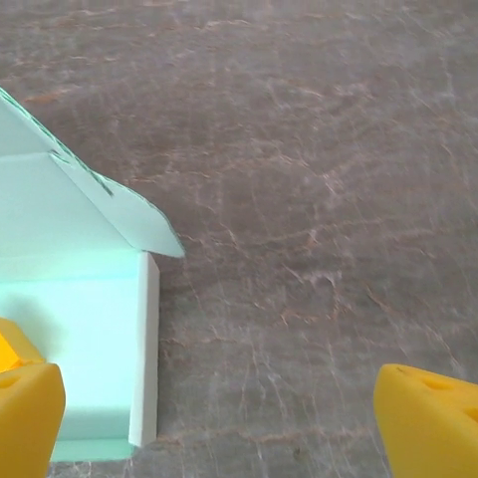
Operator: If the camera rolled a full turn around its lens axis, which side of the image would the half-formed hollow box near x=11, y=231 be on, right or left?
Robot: left
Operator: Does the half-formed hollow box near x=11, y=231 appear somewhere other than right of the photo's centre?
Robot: yes
